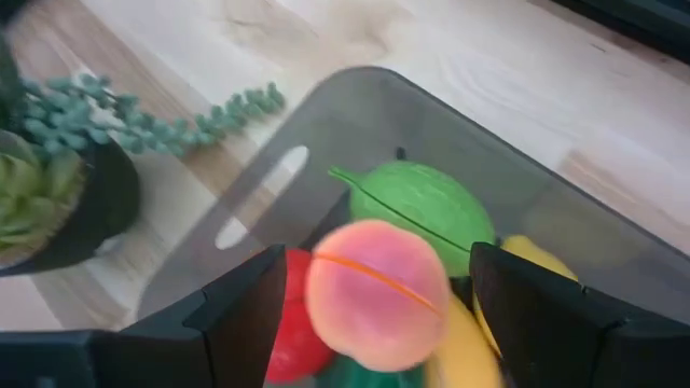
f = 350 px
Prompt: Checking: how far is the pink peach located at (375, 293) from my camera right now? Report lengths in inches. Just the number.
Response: 4.5

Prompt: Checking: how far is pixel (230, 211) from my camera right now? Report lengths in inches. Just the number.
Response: 8.8

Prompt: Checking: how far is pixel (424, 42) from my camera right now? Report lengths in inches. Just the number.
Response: 8.7

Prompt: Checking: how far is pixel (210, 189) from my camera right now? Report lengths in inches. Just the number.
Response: 9.0

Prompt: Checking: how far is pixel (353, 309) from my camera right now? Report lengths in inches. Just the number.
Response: 4.5

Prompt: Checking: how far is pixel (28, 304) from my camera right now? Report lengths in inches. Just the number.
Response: 9.4

